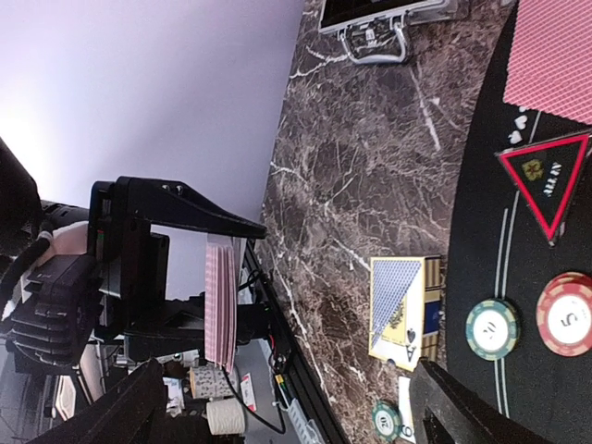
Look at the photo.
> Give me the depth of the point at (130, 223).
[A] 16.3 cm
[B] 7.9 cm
[A] 16.3 cm
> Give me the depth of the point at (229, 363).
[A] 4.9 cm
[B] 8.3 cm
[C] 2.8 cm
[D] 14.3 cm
[D] 14.3 cm
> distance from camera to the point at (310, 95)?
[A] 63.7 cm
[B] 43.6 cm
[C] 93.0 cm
[B] 43.6 cm
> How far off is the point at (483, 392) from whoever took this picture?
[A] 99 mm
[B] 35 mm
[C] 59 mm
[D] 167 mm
[D] 167 mm
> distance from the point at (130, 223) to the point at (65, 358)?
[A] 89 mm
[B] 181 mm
[A] 89 mm
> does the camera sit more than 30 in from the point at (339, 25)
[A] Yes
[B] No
[B] No
